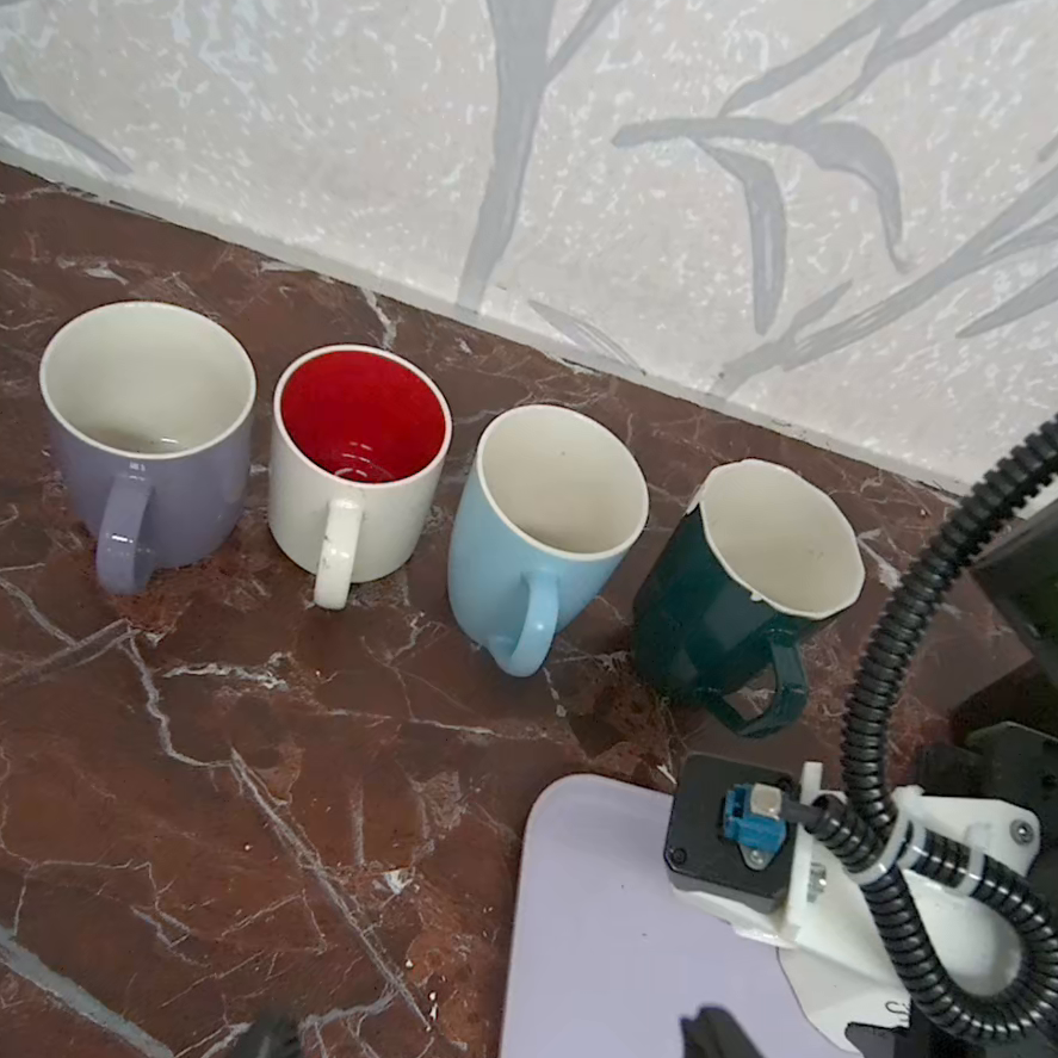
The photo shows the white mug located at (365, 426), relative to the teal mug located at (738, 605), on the left.
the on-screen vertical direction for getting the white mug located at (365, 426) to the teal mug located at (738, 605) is down
